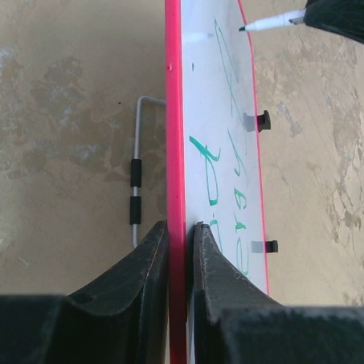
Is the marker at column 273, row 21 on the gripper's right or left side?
Right.
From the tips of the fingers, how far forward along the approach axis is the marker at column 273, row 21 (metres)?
~0.170 metres.
